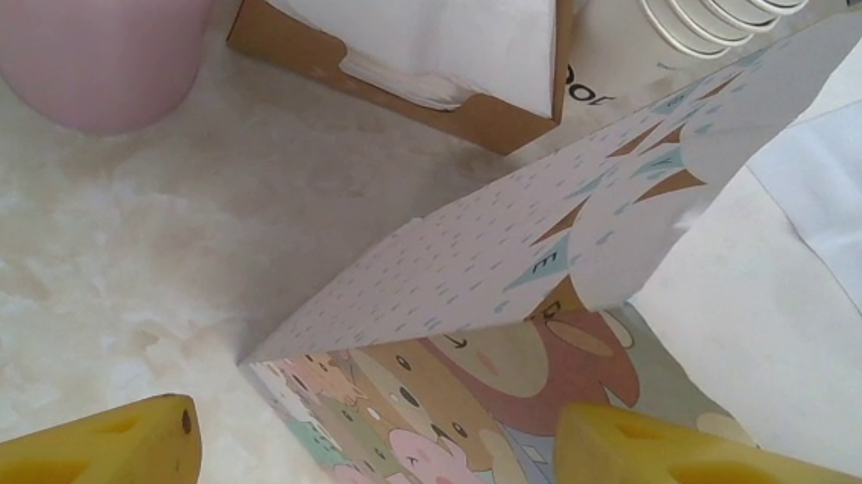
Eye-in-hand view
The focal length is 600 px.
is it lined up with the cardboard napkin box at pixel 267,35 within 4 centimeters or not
no

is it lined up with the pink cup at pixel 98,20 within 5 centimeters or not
no

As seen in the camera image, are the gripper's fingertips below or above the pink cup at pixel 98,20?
In the camera image, the gripper's fingertips are below the pink cup at pixel 98,20.

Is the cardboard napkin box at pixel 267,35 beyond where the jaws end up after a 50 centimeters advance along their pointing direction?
no

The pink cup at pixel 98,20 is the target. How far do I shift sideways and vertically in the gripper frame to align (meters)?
Go 0.105 meters to the left and 0.038 meters up.

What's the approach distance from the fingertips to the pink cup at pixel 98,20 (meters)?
Around 0.162 meters to go.

